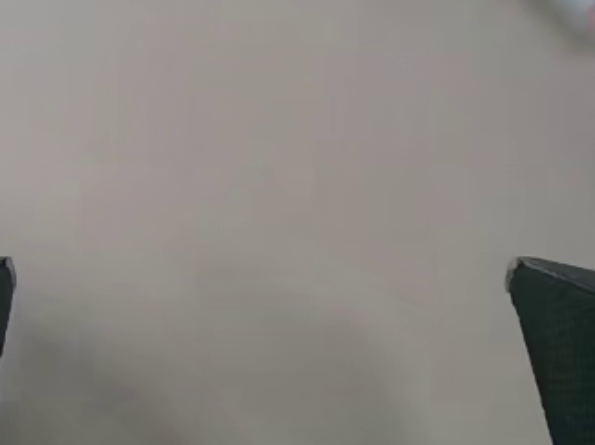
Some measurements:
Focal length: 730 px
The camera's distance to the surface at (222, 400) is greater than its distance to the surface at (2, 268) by 5.0 cm.
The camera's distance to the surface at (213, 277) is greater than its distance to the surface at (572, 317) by 7.1 cm.
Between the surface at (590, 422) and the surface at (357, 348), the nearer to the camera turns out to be the surface at (590, 422).
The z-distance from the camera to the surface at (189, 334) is 15.1 cm.
